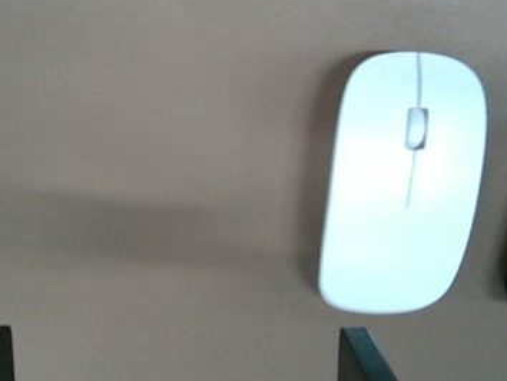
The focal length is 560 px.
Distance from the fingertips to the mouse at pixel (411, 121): 11.6 cm.
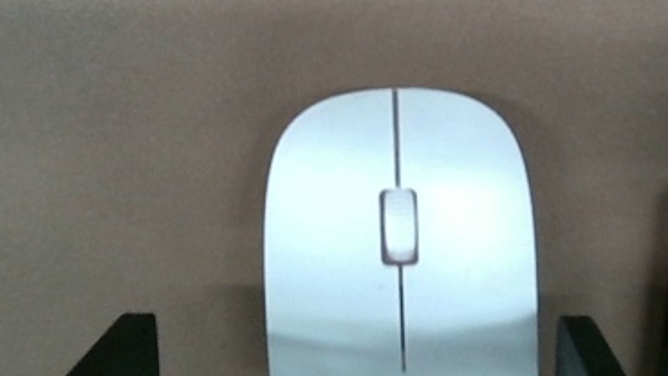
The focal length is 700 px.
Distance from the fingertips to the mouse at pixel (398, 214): 4.7 cm.
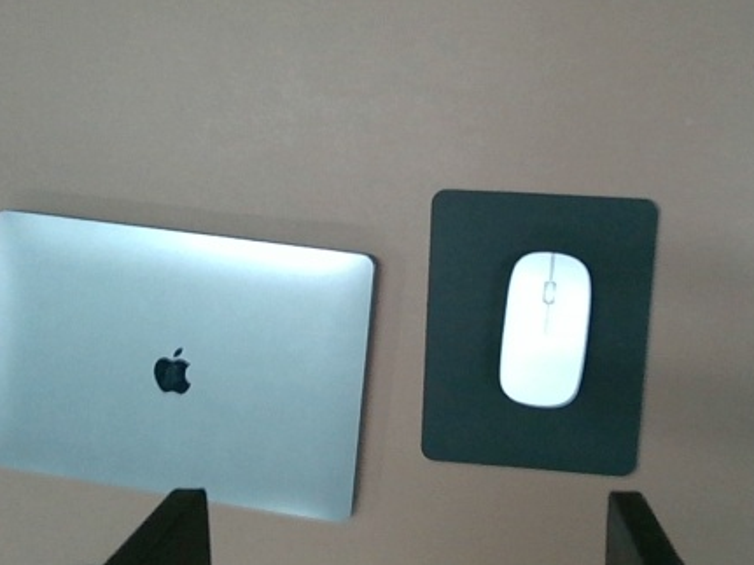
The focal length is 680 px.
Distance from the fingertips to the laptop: 42.2 cm.
